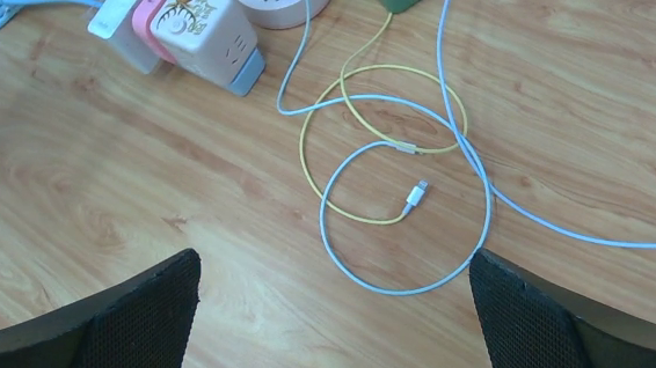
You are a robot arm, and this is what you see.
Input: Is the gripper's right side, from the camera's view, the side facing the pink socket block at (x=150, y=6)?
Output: no
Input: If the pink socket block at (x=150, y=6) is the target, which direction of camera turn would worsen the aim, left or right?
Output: right
